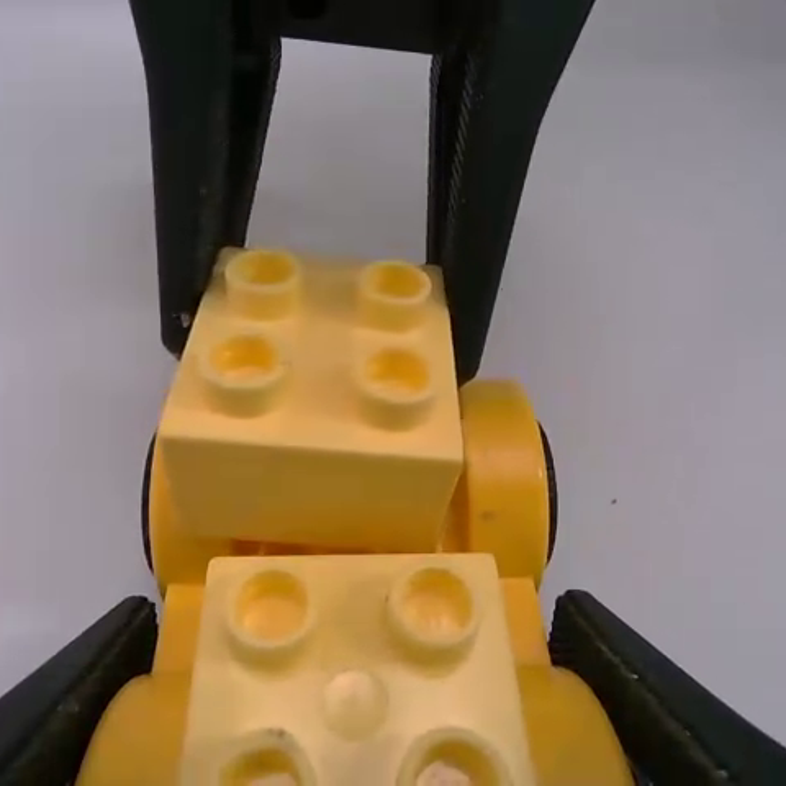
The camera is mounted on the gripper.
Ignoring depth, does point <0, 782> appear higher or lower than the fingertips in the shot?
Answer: Point <0, 782> is lower in the shot.
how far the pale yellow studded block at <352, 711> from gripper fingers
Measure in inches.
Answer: Around 1.6 in, I'd say.
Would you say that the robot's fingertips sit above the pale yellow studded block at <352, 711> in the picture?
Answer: Yes.
